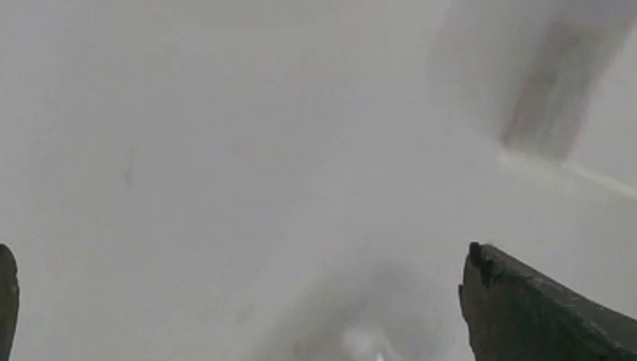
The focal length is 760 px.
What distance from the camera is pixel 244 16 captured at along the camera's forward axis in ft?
0.943

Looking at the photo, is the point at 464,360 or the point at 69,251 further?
the point at 464,360

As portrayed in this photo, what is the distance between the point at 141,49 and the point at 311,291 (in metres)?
0.117

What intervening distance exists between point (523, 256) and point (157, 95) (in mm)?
163

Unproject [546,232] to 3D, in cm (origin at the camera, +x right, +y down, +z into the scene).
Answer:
(9.2, 2.1, 31.9)

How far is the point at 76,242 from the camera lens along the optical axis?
0.941 feet

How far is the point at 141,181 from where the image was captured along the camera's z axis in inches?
11.35

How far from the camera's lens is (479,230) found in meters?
0.315

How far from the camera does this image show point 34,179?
281mm

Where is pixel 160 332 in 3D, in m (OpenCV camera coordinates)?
(-0.064, 0.061, 0.297)

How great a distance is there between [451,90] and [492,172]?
3.8 centimetres

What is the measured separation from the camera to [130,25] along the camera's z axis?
28.0 centimetres

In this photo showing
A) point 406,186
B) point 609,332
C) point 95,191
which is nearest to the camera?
point 609,332

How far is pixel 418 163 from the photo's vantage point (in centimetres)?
30.6

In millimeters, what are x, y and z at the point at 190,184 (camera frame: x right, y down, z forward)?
(-51, 2, 292)

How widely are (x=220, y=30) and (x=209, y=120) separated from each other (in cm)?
3.5

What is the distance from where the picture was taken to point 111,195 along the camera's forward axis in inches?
11.30

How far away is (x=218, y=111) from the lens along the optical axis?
0.290 meters

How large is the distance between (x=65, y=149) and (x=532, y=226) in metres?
0.190

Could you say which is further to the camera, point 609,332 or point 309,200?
point 309,200

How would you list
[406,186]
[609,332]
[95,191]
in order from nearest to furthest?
[609,332]
[95,191]
[406,186]

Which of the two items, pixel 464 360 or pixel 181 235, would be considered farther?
pixel 464 360

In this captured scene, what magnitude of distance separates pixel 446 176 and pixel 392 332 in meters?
0.068
